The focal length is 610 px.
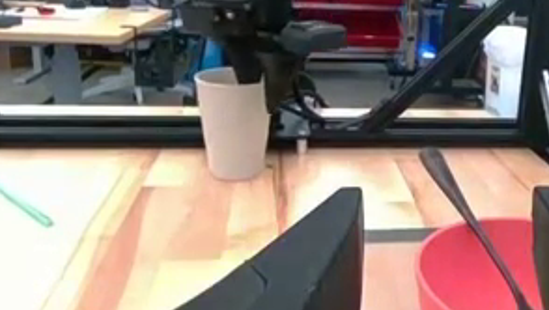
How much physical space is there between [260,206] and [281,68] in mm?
137

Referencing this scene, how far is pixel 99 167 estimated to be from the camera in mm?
714

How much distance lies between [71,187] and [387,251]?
0.33 m

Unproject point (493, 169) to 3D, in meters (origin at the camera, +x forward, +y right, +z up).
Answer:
(0.704, 0.265, -0.018)

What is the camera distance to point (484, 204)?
606mm

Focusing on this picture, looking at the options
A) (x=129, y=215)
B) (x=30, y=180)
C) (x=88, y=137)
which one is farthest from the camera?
(x=88, y=137)

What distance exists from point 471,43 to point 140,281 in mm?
489

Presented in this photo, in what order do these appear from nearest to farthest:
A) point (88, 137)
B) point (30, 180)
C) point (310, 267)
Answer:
point (310, 267) < point (30, 180) < point (88, 137)

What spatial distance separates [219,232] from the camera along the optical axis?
564 mm

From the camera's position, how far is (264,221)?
582 millimetres

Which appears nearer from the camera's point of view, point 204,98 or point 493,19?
point 204,98

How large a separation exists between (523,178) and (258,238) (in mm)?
327

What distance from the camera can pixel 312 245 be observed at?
0.270 ft

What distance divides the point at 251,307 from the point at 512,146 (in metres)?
0.78

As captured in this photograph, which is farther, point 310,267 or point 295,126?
point 295,126

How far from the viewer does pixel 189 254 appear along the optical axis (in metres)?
0.53

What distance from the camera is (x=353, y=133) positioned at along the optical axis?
77.8cm

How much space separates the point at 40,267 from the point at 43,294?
0.04m

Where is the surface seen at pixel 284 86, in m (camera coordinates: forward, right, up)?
(0.624, 0.012, 0.070)

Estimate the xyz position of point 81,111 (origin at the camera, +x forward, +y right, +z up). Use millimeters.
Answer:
(861, -248, 60)

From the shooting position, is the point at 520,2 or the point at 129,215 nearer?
the point at 129,215

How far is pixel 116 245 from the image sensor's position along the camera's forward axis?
54.7cm

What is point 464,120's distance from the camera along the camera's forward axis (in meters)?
0.82
